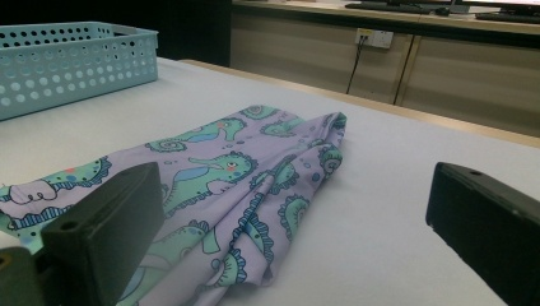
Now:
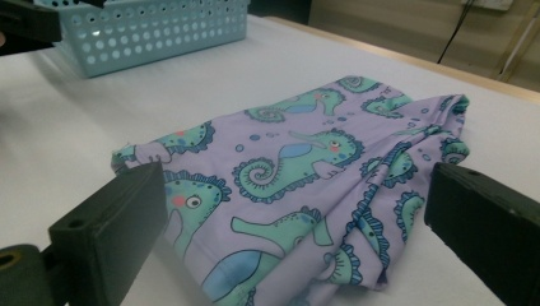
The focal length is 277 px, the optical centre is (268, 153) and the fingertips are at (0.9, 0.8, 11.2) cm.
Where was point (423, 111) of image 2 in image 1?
[311, 129]
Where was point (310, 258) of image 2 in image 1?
[197, 266]
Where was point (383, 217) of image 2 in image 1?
[269, 220]
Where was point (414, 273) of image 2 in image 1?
[299, 265]
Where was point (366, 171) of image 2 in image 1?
[254, 183]
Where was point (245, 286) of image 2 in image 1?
[126, 302]
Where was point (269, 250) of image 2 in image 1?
[154, 264]
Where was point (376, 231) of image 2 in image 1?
[261, 233]
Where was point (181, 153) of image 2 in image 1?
[69, 189]
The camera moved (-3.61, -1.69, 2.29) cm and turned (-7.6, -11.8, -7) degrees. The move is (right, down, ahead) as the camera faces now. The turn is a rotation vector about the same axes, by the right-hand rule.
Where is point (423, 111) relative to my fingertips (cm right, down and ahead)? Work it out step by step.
Match in image 1: (311, 129)
Lens distortion: small
Corrected for the turn = (311, 129) rotated by (7.6, 11.8, 7) degrees = (379, 98)
Parallax in x = 379 - 423 = -44 px
Pixels from centre = 379 - 268 = 111 px
Depth = (focal length × move right - pixels from centre × move ahead) / parallax = (277 × (-3.61) - 111 × 2.29) / (-44) = (-999.97 - 254.19) / (-44) = -1254.16 / (-44) = 28.5 cm
Right of the camera = (x - centre x) × depth / focal length = (423 - 268) × 28.5 / 277 = 15.9 cm
Down from the camera = (y - centre y) × depth / focal length = (111 - 153) × 28.5 / 277 = -4.3 cm
Offset = (right, down, depth) - fingertips = (15.9, -4.3, 28.5) - (0.9, 0.8, 11.2) = (15.0, -5.1, 17.3) cm
Would the fingertips close on that exact spot? no
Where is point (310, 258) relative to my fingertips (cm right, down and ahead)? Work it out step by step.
Match in image 1: (197, 266)
Lens distortion: small
Corrected for the turn = (197, 266) rotated by (7.6, 11.8, 7) degrees = (247, 217)
Parallax in x = 247 - 310 = -63 px
Pixels from centre = 247 - 268 = -21 px
Depth = (focal length × move right - pixels from centre × move ahead) / parallax = (277 × (-3.61) - (-21) × 2.29) / (-63) = (-999.97 - (-48.09)) / (-63) = -951.88 / (-63) = 15.1 cm
Right of the camera = (x - centre x) × depth / focal length = (310 - 268) × 15.1 / 277 = 2.3 cm
Down from the camera = (y - centre y) × depth / focal length = (258 - 153) × 15.1 / 277 = 5.7 cm
Offset = (right, down, depth) - fingertips = (2.3, 5.7, 15.1) - (0.9, 0.8, 11.2) = (1.4, 4.9, 3.9) cm
Would the fingertips close on that exact spot? no
